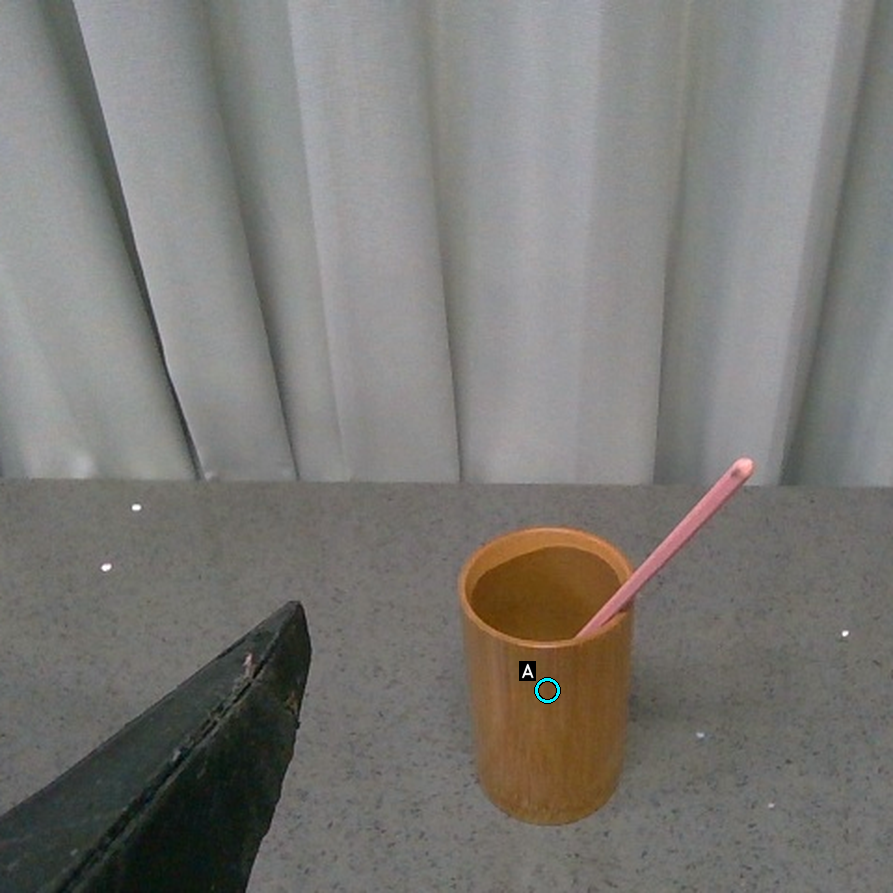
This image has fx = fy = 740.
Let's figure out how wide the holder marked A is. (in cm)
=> 7.5 centimeters
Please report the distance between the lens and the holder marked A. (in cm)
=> 32.5 centimeters
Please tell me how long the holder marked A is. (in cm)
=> 14.8 centimeters
